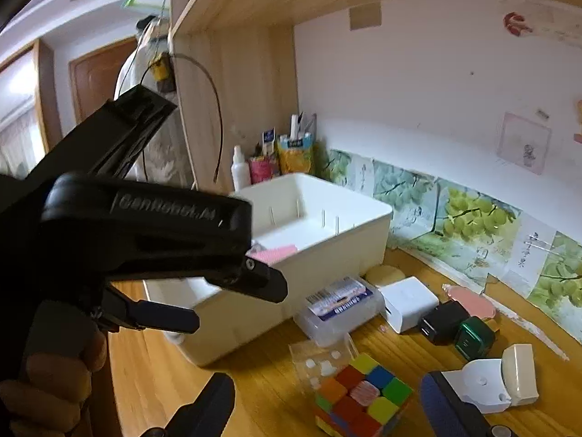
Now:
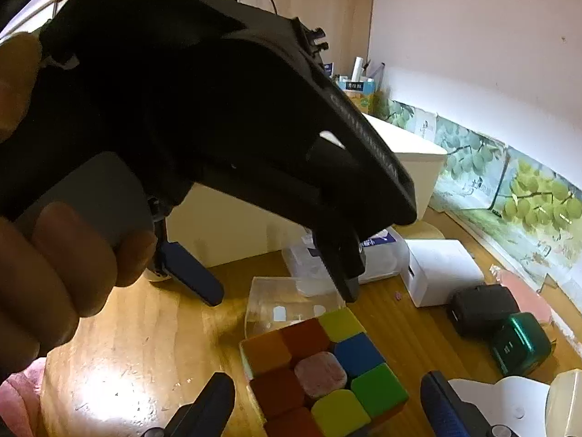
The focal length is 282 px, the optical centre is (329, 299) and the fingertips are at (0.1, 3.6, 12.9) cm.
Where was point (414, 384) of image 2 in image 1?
[414, 384]
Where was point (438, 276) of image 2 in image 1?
[407, 309]
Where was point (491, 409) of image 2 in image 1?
[463, 384]
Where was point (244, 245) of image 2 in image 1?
[267, 322]
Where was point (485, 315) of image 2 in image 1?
[446, 325]
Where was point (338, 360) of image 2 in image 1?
[371, 383]
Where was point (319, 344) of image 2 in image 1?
[358, 378]
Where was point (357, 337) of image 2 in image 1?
[377, 368]
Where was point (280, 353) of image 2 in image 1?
[340, 389]
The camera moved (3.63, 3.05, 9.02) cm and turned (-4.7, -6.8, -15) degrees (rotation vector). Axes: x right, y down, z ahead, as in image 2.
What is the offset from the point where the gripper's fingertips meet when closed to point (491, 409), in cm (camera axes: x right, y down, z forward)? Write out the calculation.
In image 1: (463, 384)
Lens distortion: too large to triangulate
Depth ≈ 13.6 cm
Right of the camera ≈ 9.5 cm
Down from the camera ≈ 6.4 cm
From the fingertips = (right, down, depth) − fingertips = (9.5, 6.4, 13.6) − (0.1, 3.6, 12.9) = (9.4, 2.8, 0.7) cm
Would the fingertips close on that exact spot? no
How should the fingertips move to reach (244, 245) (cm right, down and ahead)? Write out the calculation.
In image 1: (267, 322)
Lens distortion: small
Without the rotation = (267, 322) rotated by (4.7, 6.8, 15) degrees = (300, 287)
Disparity in x = 300 − 244 = 56 px
Pixels from centre = 300 − 329 = -29 px
Depth = (focal length × move right − pixels from centre × move ahead) / disparity = (282 × 3.63 − (-29) × 9.02) / 56 = (1023.66 − (-261.58)) / 56 = 1285.24 / 56 = 23.0 cm
Right of the camera ≈ -7.2 cm
Down from the camera ≈ -4.6 cm
From the fingertips = (right, down, depth) − fingertips = (-7.2, -4.6, 23.0) − (0.1, 3.6, 12.9) = (-7.3, -8.2, 10.1) cm
Would the fingertips close on that exact spot? no
